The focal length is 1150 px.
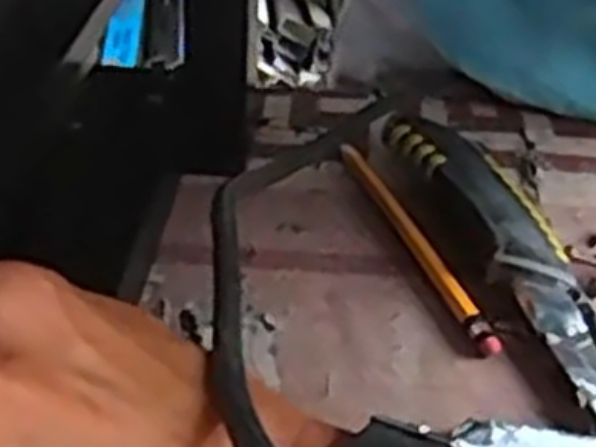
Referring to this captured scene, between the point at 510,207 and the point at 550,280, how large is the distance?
0.040 m

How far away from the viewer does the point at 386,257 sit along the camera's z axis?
0.425m

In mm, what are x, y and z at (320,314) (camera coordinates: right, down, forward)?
(8, 31, 392)

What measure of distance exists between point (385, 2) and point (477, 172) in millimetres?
118

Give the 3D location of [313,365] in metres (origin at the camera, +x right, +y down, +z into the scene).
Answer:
(0.005, 0.045, 0.368)

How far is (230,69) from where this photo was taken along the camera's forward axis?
0.470m

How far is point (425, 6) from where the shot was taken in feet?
1.658

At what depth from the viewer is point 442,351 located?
37.3cm

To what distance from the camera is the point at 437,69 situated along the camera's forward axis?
540 mm

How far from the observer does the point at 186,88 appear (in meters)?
0.469

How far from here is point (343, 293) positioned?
403 mm

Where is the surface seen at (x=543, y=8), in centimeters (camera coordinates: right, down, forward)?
(10.3, -9.1, 47.8)

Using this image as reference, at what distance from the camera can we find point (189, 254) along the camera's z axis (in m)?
0.421

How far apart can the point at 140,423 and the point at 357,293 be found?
17.2cm

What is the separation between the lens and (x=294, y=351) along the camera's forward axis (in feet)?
1.225
